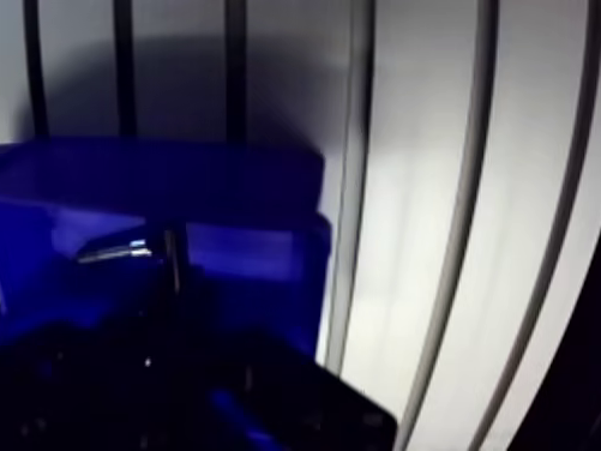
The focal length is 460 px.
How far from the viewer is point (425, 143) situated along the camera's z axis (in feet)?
0.597

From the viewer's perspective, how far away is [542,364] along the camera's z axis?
22.3cm

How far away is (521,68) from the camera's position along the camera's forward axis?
164 mm

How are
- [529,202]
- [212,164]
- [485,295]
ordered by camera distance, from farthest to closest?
[485,295], [529,202], [212,164]

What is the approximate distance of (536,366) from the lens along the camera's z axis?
0.736ft

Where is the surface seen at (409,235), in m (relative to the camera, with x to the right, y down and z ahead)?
(0.048, 0.004, 0.200)

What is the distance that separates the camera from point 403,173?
0.188 m

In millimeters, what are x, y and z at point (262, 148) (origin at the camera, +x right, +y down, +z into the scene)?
(-15, -32, 186)

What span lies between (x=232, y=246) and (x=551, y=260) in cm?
15.6

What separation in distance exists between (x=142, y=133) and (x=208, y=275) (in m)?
0.073

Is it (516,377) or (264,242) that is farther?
(516,377)

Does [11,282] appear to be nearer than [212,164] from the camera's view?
No

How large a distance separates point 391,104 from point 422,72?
0.061ft

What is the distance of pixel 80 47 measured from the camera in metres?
0.178

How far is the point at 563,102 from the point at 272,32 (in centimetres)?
12.4

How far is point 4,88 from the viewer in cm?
18.7

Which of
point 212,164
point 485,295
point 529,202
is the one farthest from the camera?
point 485,295

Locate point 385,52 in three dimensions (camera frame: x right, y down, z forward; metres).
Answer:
(0.034, -0.067, 0.168)

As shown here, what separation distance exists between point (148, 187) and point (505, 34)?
0.483 ft

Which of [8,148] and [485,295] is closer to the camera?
[8,148]

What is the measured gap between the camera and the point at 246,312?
8.62 inches

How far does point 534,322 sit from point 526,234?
0.181 feet

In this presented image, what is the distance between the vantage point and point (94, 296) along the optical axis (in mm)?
212
